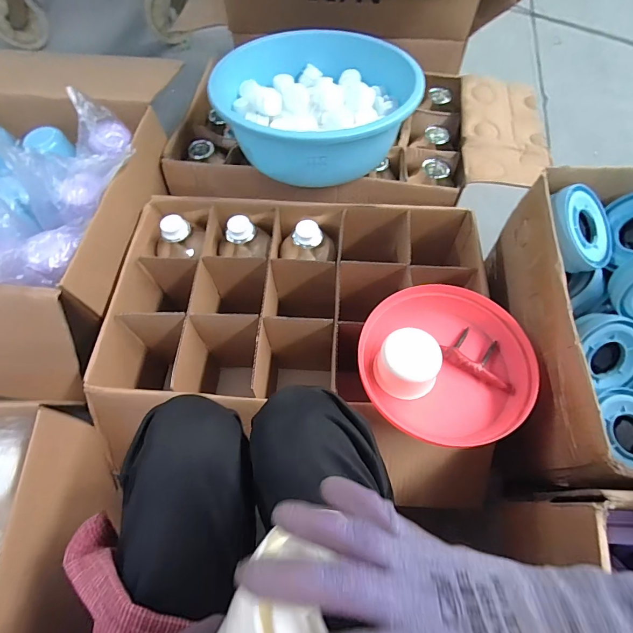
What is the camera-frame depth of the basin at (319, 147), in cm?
75.0
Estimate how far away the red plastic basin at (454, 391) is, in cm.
52.8
